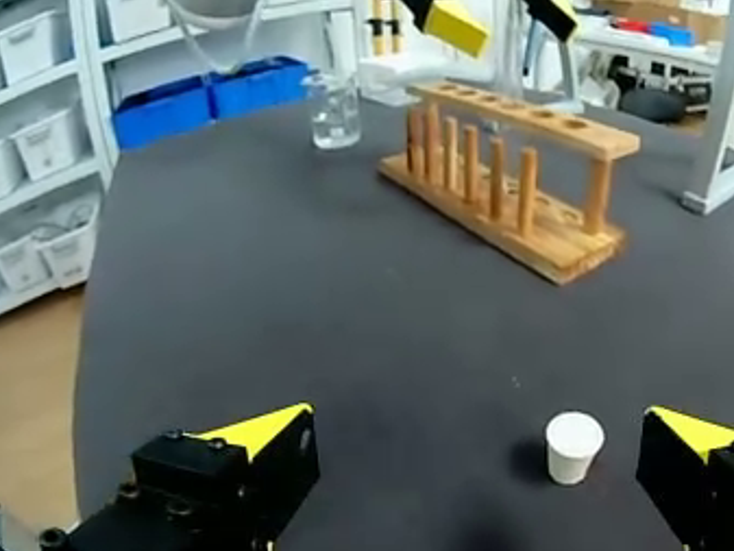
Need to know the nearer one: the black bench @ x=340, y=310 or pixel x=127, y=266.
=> the black bench @ x=340, y=310
